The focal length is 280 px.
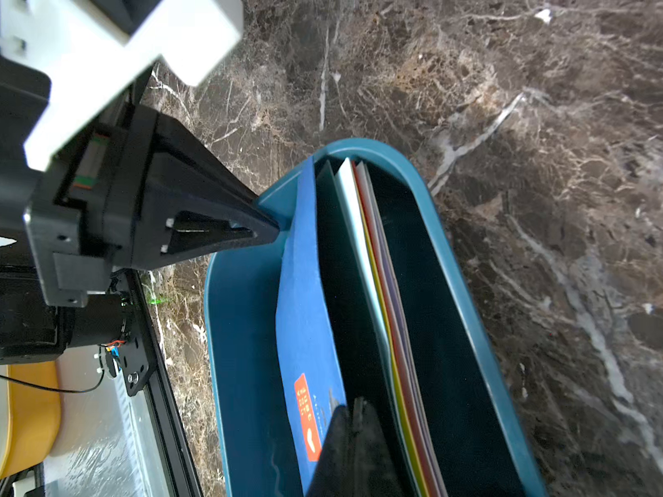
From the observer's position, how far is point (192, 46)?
84mm

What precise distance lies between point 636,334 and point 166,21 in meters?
0.206

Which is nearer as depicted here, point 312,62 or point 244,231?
point 244,231

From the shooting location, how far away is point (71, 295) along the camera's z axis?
0.438 ft

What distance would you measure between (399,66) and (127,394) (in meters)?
0.490

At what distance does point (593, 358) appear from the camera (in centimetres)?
12.2

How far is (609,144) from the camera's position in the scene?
0.127 m

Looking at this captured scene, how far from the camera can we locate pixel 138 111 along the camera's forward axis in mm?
155

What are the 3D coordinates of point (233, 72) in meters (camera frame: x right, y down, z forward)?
(-0.108, -0.184, 0.326)

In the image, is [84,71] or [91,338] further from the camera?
[91,338]

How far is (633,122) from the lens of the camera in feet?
0.404

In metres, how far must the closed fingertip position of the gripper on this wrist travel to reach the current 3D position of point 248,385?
0.105

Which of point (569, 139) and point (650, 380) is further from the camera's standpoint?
point (569, 139)

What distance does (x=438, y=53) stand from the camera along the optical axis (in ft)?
0.605

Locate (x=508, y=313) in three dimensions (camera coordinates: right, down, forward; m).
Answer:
(0.097, 0.033, 0.145)

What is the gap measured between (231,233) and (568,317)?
0.179 metres

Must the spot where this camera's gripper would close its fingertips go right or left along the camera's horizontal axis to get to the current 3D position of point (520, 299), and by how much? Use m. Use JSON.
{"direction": "right", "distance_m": 0.094}

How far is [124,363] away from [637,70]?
0.551 m

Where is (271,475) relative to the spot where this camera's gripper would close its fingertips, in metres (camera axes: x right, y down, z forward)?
(-0.041, 0.069, 0.067)

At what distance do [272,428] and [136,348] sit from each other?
29.8 centimetres

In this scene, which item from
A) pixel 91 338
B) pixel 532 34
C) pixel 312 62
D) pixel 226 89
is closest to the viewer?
pixel 532 34

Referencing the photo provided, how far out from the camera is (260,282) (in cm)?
19.2

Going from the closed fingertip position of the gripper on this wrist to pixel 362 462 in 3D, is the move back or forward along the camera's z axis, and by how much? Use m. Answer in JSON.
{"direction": "back", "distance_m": 0.035}

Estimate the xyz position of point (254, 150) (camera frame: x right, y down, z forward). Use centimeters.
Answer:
(-7.7, -9.2, 29.1)

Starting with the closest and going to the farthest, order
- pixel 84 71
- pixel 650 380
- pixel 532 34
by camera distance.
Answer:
pixel 84 71, pixel 650 380, pixel 532 34

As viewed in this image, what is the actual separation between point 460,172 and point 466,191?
0.012 metres

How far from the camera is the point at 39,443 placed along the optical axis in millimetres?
527
